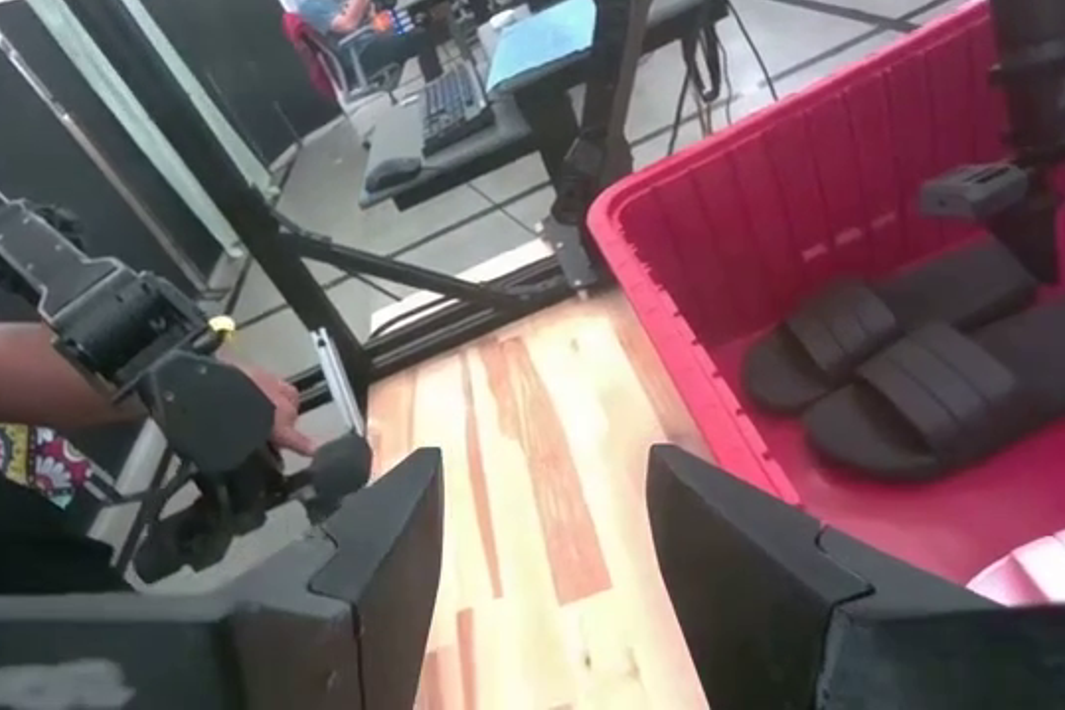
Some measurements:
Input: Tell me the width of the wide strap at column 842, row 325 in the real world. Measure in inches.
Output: 2.7 inches
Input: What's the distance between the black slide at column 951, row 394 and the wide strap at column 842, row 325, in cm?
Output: 9.6 centimetres
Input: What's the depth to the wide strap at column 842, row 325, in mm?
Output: 514 millimetres
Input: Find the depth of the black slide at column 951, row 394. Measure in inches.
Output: 17.4 inches
